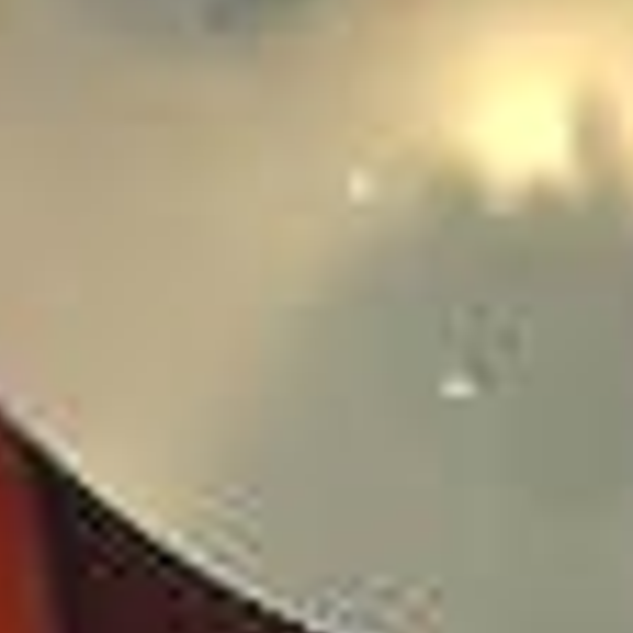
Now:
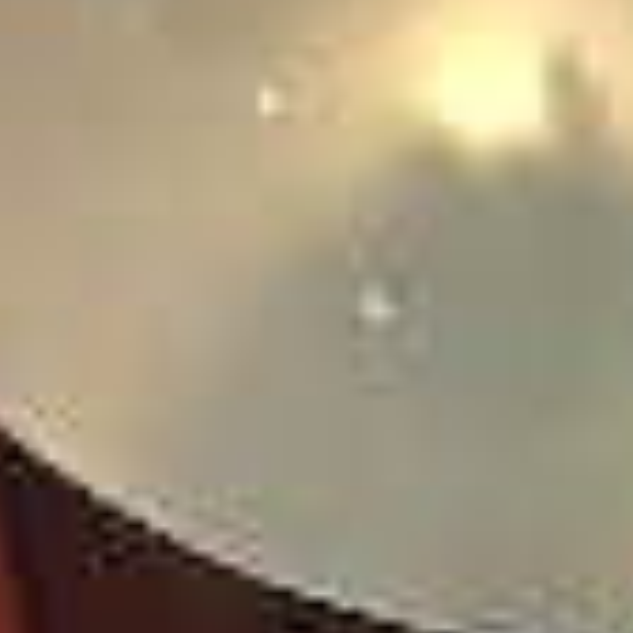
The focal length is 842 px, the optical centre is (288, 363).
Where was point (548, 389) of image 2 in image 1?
[616, 462]
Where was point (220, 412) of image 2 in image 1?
[298, 473]
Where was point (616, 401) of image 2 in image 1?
out of view
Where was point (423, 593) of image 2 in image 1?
out of view
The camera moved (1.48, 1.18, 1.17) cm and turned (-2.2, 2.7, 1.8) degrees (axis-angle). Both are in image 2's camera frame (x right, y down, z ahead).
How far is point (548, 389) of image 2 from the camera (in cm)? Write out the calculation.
Same point in image 1: (616, 462)
Lens distortion: too large to triangulate
Estimated depth ≈ 28.6 cm
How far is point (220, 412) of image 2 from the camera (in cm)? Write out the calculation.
Same point in image 1: (298, 473)
Lens distortion: small
With the camera's turn undone = (298, 473) rotated by (2.2, -2.7, -1.8) degrees = (261, 441)
Disparity in x = 261 - 220 = 41 px
Pixels from centre = 261 - 288 = -27 px
Depth = (focal length × move right - pixels from centre × move ahead) / disparity = (842 × 1.48 - (-27) × 1.17) / 41 = (1246.16 - (-31.59)) / 41 = 1277.75 / 41 = 31.2 cm
